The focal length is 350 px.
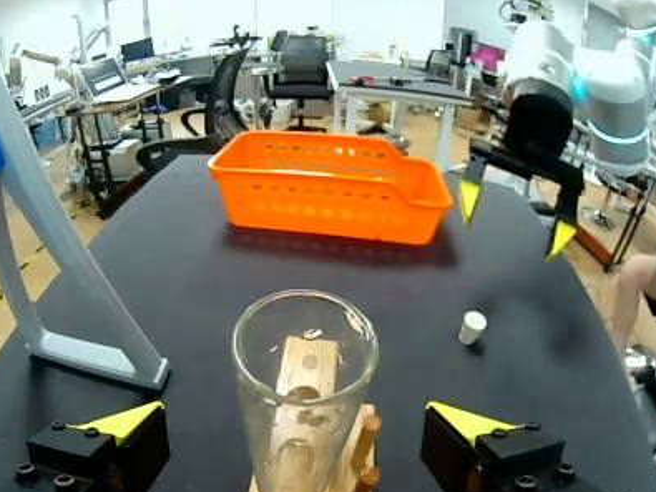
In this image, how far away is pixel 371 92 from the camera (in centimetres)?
152.5

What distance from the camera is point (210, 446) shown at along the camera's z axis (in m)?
0.21

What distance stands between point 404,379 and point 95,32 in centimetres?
354.5

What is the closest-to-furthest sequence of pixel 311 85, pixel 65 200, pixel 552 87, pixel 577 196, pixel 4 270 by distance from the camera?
pixel 4 270 < pixel 552 87 < pixel 577 196 < pixel 65 200 < pixel 311 85

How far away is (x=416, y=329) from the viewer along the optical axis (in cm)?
32.3

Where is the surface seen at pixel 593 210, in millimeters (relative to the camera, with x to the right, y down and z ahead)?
(2445, -391, 2553)

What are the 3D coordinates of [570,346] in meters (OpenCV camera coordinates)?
(0.270, 0.101, 0.310)

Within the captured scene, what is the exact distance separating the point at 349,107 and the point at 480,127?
317.3 cm

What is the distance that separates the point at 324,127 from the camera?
3217 mm

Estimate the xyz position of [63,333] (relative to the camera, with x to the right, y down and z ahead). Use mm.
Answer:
(-269, 84, 279)

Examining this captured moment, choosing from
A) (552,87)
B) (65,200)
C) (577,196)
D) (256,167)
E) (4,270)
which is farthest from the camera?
(65,200)

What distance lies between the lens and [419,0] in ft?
13.02

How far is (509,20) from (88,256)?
7.796 feet

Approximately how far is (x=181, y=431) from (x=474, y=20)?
5615 millimetres

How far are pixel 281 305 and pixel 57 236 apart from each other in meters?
0.16

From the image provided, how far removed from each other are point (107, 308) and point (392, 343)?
239mm

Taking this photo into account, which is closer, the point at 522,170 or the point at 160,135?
the point at 522,170

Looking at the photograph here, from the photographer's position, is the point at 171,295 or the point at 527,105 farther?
the point at 171,295

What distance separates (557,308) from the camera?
0.36 meters

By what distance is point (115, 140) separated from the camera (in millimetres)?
2270

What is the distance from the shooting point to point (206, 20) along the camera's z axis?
4.29m

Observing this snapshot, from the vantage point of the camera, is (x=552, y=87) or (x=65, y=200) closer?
(x=552, y=87)

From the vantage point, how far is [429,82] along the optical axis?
6.205 ft
